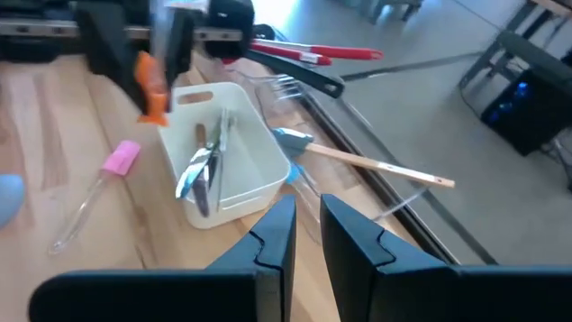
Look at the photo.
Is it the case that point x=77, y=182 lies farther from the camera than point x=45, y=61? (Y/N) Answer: Y
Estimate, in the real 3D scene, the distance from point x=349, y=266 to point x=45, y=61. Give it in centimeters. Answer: 27.2cm
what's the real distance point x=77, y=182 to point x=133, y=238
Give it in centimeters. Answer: 11.3cm
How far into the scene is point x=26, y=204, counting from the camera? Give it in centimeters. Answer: 34.8cm
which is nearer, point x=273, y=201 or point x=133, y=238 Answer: Point x=133, y=238
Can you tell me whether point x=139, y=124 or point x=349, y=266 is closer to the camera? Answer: Point x=349, y=266
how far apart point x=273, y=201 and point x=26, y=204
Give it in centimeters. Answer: 30.5cm
